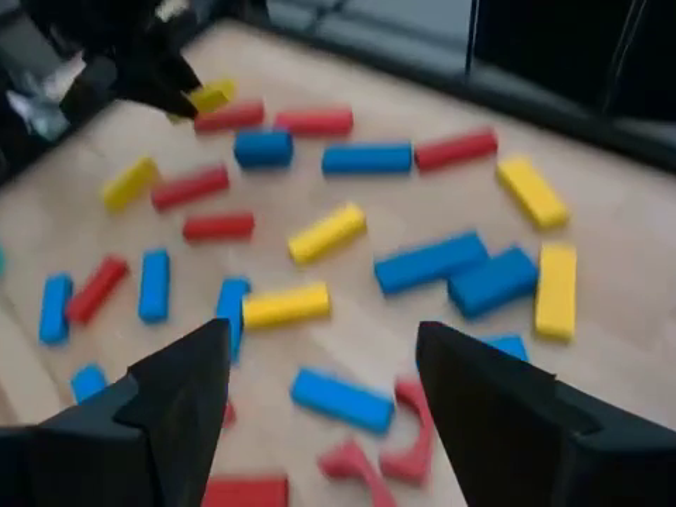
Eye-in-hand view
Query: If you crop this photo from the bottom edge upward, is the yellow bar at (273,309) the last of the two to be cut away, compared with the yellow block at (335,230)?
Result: no
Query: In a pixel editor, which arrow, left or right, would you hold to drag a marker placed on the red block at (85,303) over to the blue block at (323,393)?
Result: right
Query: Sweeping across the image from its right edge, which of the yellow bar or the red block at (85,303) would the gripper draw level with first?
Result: the yellow bar
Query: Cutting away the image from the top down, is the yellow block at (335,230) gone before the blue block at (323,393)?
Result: yes
